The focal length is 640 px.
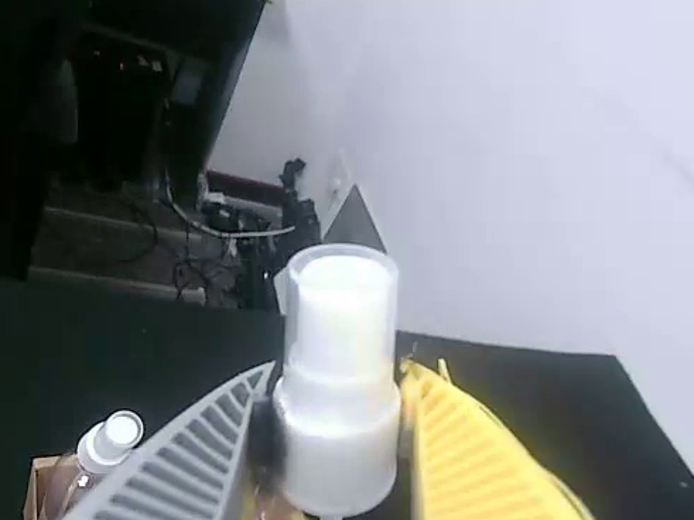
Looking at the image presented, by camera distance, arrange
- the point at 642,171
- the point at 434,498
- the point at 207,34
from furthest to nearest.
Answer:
the point at 207,34 → the point at 642,171 → the point at 434,498

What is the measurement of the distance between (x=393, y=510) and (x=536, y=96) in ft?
2.600

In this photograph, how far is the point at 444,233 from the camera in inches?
49.60

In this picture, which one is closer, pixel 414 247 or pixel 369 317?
pixel 369 317

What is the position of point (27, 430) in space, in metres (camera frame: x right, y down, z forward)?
(-0.233, 0.124, 0.478)

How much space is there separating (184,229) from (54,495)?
167.8 cm

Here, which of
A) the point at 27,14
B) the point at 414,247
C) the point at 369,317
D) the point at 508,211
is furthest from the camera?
the point at 414,247

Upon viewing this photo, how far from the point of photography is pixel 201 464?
0.098 m

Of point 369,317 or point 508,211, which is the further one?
point 508,211

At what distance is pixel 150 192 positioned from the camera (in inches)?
81.39

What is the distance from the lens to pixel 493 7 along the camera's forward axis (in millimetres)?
1239

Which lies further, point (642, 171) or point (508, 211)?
point (508, 211)

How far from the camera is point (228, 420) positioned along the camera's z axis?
0.109 m

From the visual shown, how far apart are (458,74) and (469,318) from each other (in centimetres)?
51.1

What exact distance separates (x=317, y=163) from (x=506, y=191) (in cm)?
80.6

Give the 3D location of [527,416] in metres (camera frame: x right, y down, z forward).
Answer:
(0.208, 0.180, 0.737)

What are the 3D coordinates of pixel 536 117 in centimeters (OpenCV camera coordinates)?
(32.4, -24.3, 109.4)

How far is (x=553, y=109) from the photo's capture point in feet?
3.487

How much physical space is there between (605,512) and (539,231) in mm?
491

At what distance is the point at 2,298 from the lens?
0.563m

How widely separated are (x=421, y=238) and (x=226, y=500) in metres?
1.242

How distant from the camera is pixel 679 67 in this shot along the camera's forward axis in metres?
0.868

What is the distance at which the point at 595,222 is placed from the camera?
0.946 metres
